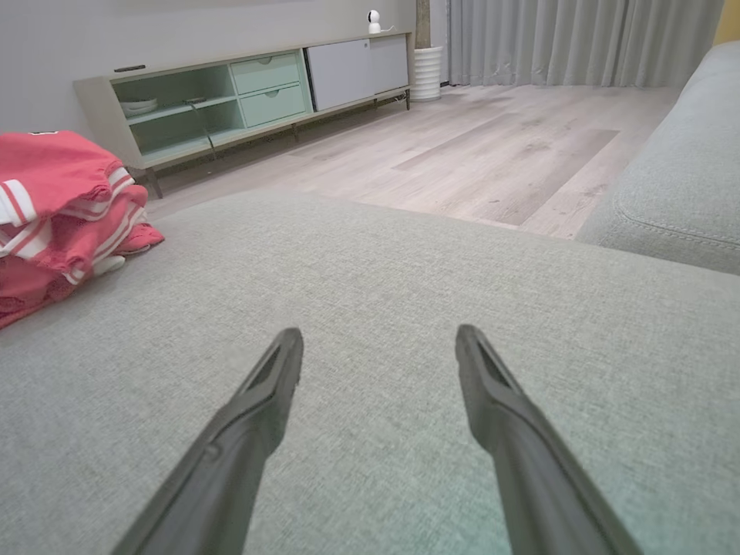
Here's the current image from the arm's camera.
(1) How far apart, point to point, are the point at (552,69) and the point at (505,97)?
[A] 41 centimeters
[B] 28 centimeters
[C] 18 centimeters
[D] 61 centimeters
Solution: D
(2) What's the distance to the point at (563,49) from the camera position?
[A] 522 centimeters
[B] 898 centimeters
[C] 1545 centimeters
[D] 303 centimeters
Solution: D
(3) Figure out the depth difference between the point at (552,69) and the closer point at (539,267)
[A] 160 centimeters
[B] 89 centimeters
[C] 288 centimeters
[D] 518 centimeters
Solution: C
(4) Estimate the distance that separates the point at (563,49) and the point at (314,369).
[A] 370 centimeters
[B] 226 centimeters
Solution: A
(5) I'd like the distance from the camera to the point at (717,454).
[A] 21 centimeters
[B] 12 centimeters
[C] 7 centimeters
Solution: B
